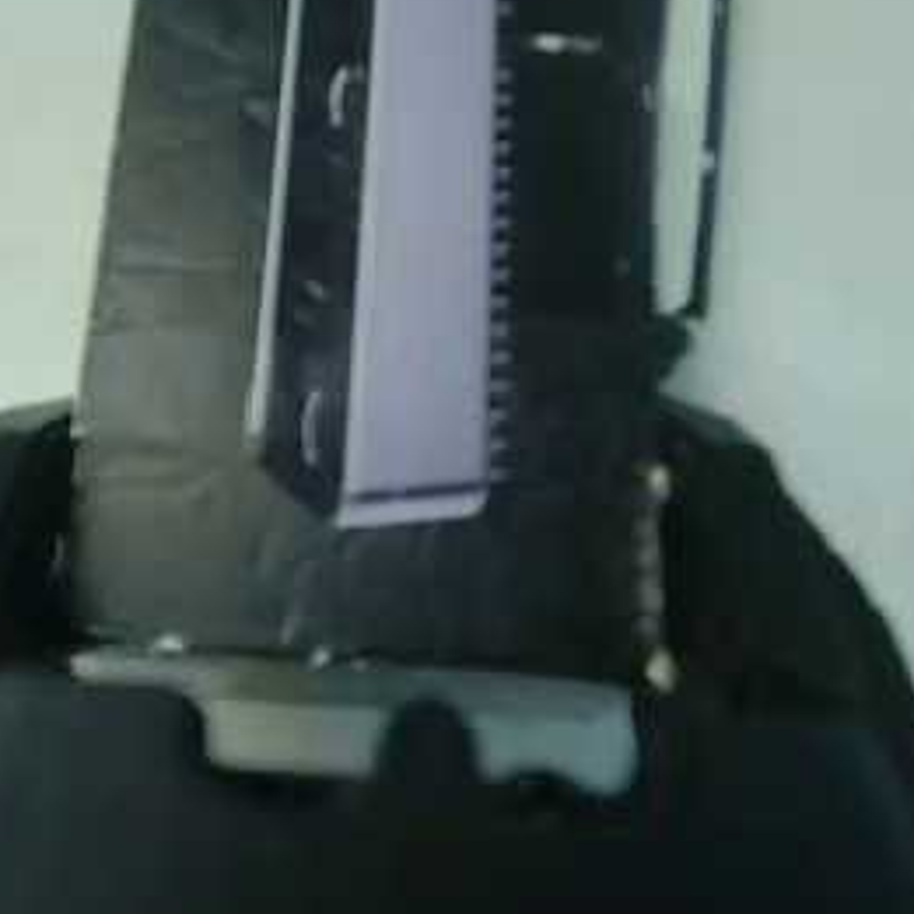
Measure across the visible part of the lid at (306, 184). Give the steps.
Physical span ≈ 5.5 cm
Opposite edges: (112, 170), (650, 209)
Apparent span = sqrt((650 - 112)^2 + (209 - 170)^2) = 539 px
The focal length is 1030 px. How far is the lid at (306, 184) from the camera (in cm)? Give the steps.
Depth = focal length * physical span / apparent span = 1030 * 5.5 / 539 = 10.5 cm
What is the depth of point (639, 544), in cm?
9.4
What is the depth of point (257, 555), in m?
0.094
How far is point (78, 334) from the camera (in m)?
0.157
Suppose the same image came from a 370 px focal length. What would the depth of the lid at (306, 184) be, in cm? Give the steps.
Depth = focal length * physical span / apparent span = 370 * 5.5 / 539 = 3.8 cm
